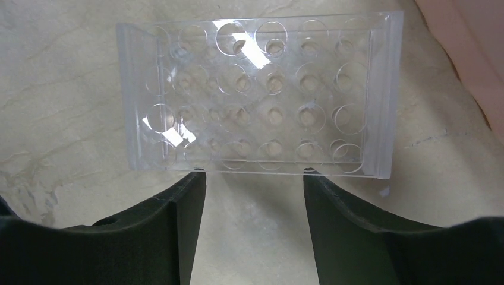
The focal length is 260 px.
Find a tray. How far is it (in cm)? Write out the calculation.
Location: (255, 95)
Edges: (124, 106), (396, 95)
Size in pixels = √((396 − 124)² + (106 − 95)²) = 272 px
Real size ≈ 16.9 cm
Distance from the camera = focal length × real size ÷ size in pixels = 260 × 16.9 ÷ 272 = 16.2 cm
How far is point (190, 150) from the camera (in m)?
0.169
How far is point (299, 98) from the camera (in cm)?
15.4
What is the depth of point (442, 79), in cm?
14.3
